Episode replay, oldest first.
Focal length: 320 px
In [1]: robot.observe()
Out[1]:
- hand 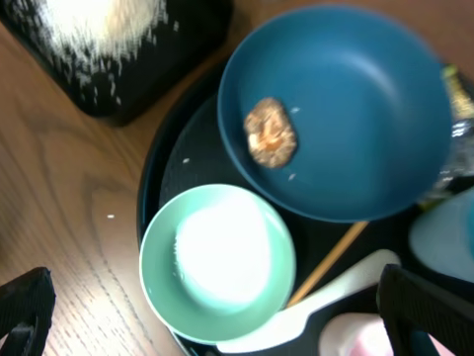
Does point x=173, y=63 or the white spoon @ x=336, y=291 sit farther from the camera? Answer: point x=173, y=63
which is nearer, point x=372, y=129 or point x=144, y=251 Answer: point x=144, y=251
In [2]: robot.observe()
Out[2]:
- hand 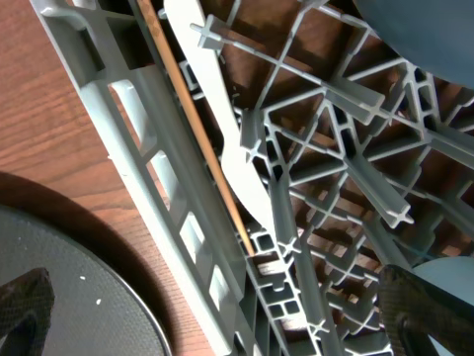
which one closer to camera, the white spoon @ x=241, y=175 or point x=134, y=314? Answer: the white spoon @ x=241, y=175
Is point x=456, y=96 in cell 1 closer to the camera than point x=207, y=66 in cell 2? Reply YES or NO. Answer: NO
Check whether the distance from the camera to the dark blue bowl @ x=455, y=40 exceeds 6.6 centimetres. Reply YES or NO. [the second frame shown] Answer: YES
